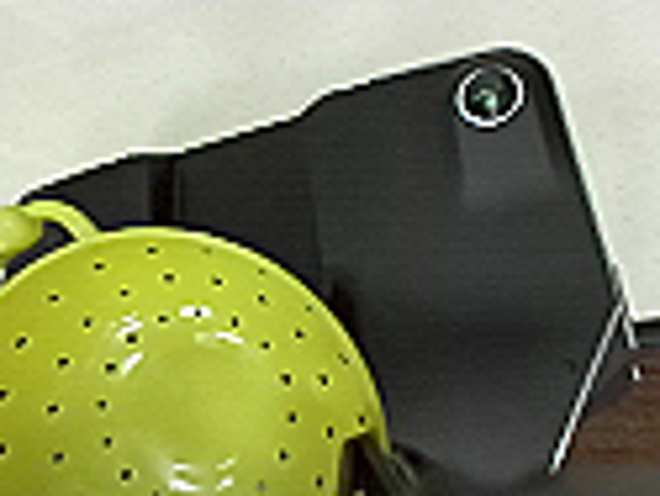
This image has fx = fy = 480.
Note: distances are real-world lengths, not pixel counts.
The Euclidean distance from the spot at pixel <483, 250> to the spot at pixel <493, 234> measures 1.6cm.
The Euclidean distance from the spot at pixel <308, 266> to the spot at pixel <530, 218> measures 20.5cm.
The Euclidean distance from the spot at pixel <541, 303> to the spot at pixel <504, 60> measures 21.6cm.
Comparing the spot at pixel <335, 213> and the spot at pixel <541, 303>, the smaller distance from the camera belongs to the spot at pixel <541, 303>.
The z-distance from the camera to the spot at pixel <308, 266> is 47.8cm.
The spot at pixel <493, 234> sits 40.9cm from the camera.
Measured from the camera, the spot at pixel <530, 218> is 40.4cm away.
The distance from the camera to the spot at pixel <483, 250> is 40.8cm.
